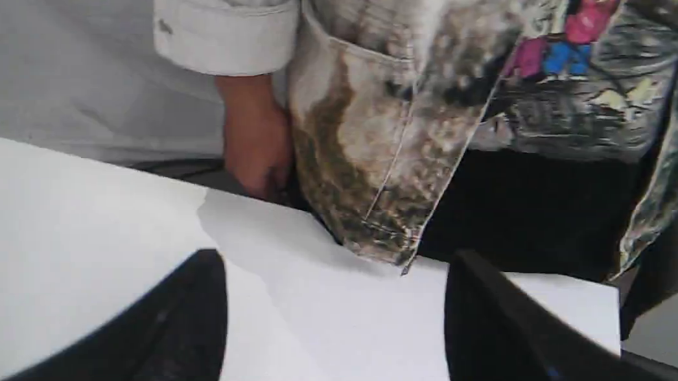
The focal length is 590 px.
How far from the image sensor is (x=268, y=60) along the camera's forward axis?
45.1 centimetres

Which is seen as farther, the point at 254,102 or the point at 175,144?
the point at 175,144

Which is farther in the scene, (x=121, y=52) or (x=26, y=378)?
(x=121, y=52)

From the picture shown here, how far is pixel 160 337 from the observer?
0.272 feet

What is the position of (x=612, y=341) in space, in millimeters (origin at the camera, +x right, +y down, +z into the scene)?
(245, 135, 546)

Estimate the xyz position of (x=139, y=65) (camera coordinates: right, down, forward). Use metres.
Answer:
(-0.476, -0.298, 1.405)

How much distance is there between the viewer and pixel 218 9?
0.417m

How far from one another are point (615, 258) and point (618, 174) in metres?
0.122

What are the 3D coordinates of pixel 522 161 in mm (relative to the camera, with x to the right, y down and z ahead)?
(142, -22, 460)

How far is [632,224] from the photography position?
0.461 meters

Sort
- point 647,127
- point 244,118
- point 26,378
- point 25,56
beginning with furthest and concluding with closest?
1. point 25,56
2. point 244,118
3. point 647,127
4. point 26,378

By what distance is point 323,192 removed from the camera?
19.66 inches

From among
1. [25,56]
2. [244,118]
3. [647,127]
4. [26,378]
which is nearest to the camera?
[26,378]

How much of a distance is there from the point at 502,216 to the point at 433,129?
0.465 feet

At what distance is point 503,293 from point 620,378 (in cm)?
2.7

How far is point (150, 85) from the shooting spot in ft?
4.716

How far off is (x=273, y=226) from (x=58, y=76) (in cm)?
106.5

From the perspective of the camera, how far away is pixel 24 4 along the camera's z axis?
1.278 metres

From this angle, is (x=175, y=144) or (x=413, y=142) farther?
(x=175, y=144)

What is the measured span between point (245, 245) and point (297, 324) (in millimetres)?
89

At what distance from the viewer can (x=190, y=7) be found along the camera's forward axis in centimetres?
41.8

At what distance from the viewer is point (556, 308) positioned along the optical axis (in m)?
0.555

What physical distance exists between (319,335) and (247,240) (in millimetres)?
110
